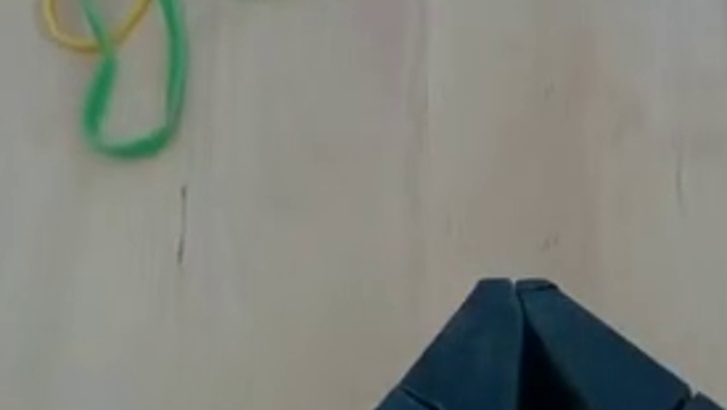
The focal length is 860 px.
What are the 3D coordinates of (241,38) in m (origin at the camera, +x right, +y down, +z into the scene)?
(-0.036, -0.050, 0.255)

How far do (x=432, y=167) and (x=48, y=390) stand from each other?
116mm

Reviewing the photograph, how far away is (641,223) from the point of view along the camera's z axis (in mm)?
237

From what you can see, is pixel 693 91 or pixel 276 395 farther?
pixel 693 91

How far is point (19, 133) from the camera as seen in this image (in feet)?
0.80

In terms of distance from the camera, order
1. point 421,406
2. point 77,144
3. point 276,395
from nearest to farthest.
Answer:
point 421,406
point 276,395
point 77,144

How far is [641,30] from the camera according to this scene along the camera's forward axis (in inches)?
10.15

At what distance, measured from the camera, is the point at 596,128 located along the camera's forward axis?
0.25m

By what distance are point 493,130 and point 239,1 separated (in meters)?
0.09

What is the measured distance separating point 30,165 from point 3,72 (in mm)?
31

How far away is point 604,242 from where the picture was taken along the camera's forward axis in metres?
0.24

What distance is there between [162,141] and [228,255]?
0.126 feet

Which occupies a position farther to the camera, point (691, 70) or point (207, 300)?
point (691, 70)

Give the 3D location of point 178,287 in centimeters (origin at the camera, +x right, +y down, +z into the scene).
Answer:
(-4.9, 2.1, 23.1)

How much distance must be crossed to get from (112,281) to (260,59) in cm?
7.6

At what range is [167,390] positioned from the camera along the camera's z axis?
0.22m

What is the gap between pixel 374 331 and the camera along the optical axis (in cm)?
22.7

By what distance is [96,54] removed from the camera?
0.25m

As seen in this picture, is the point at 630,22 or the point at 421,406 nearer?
the point at 421,406

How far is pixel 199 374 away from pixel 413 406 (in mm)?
160

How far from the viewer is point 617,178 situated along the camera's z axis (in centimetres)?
24.2

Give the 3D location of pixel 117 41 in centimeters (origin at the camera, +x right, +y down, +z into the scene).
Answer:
(-7.2, -4.8, 25.4)

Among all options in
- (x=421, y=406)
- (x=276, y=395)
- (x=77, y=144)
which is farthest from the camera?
(x=77, y=144)
